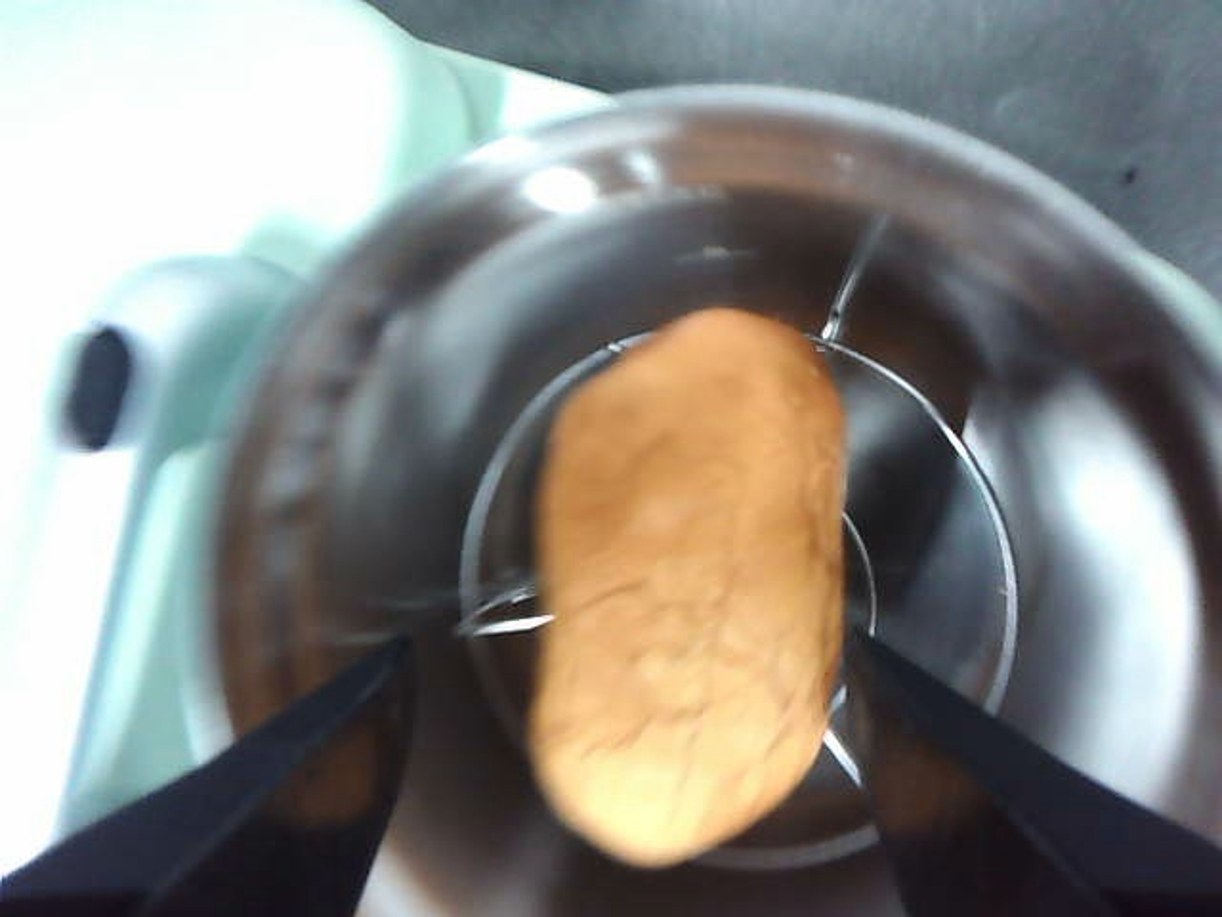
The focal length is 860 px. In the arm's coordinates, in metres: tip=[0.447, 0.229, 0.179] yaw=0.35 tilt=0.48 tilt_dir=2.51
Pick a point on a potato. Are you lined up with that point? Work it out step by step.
Potato: at (688, 585)
Spot straight below the gripper: (647, 650)
Offset right in the picture ≈ 0.006 m
Offset up in the picture ≈ 0.010 m
Picture right, in the arm's axes = (cos(yaw), sin(yaw)) = (cos(0.35), sin(0.35)) = (0.939, 0.343)
Picture up, in the arm's axes = (-sin(yaw), cos(yaw)) = (-0.343, 0.939)
Move = offset right × picture right + offset up × picture up = 0.006 × (0.939, 0.343) + 0.010 × (-0.343, 0.939) = (0.002, 0.011) m
Goal = tip + move = (0.447, 0.229) + (0.002, 0.011) = (0.449, 0.240) m
Length of the move = √(0.002² + 0.011²) = 0.011 m
Lined up (within 0.02 m)? 0.011 < 0.02, so yes
